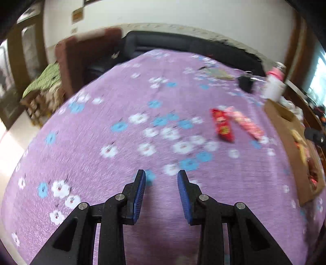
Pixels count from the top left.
From the viewpoint of this photo, the brown chair @ (81, 61) is 86.1 centimetres away.
Taking the spot at pixel (69, 136) as the reference, the spot at pixel (231, 90) is farther away by 16.6 centimetres.
The red packet @ (223, 127) is at a depth of 18.5 centimetres.
Measured point to point, the red packet @ (223, 127) and the brown chair @ (81, 61) are 134.6 centimetres apart.
The spot at pixel (159, 135) lies at roughly 17.8 centimetres from the camera.
The z-distance from the camera to the spot at pixel (184, 231) is 10.1 centimetres.
Of the spot at pixel (140, 238) and the spot at pixel (85, 78), the one in front from the camera's view is the spot at pixel (140, 238).
